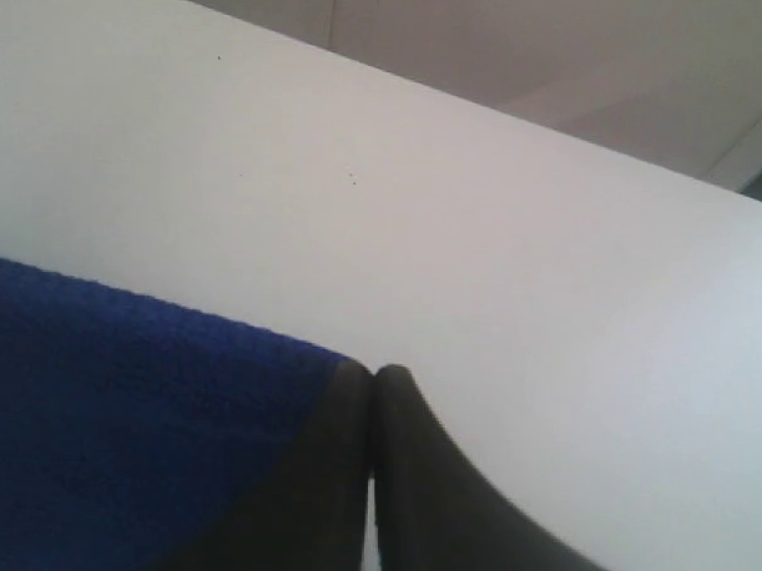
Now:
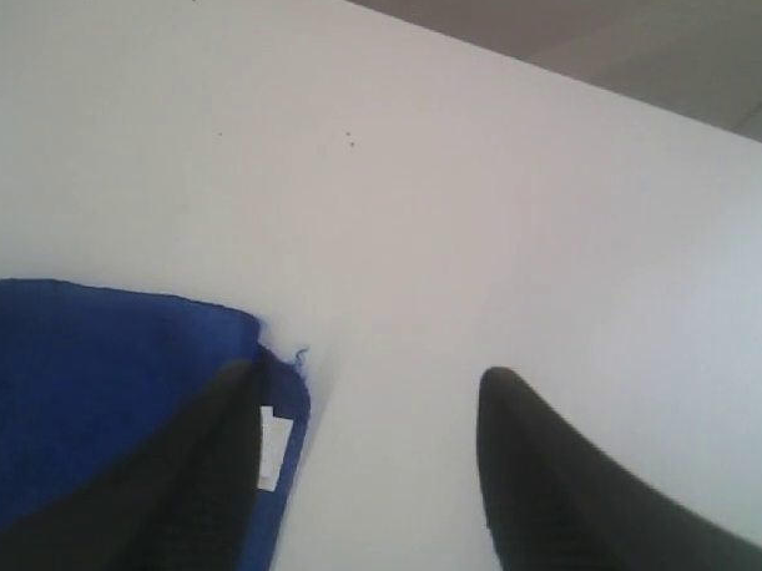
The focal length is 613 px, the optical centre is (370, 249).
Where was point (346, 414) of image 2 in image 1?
hidden
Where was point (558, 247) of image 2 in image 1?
[531, 267]
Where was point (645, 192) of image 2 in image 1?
[608, 221]
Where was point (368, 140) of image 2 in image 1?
[368, 172]
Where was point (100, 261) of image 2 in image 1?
[138, 272]
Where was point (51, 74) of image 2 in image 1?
[95, 111]
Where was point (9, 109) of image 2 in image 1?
[59, 141]
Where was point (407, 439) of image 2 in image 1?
hidden
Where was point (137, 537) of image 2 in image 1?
on the gripper
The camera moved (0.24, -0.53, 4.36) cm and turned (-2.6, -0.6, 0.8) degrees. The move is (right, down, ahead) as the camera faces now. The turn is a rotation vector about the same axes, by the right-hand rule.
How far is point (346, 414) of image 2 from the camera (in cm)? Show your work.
Match in image 1: hidden, so can't triangulate
Estimated depth ≈ 23.9 cm
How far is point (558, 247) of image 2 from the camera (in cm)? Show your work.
Match in image 1: (531, 267)
Lens distortion: small
With the camera's turn undone = (531, 267) rotated by (2.6, 0.6, -0.8) degrees = (538, 237)
Parallax in x = 538 - 558 = -20 px
Pixels from centre = 538 - 370 = 168 px
Depth = (focal length * move right - pixels from centre * move ahead) / parallax = (613 * 0.24 - 168 * 4.36) / (-20) = (147.12 - 732.48) / (-20) = -585.36 / (-20) = 29.3 cm
